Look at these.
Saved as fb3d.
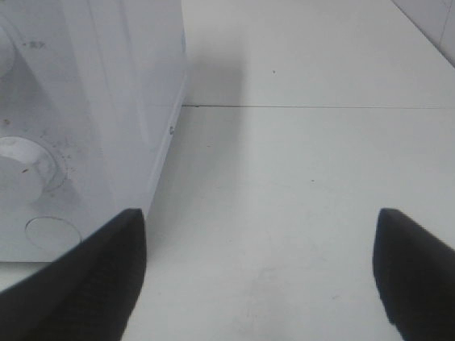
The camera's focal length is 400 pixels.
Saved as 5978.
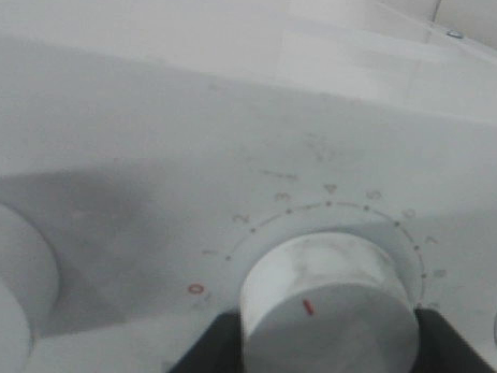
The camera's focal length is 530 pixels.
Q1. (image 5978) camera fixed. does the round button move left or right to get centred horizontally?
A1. left

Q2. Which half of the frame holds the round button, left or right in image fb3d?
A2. left

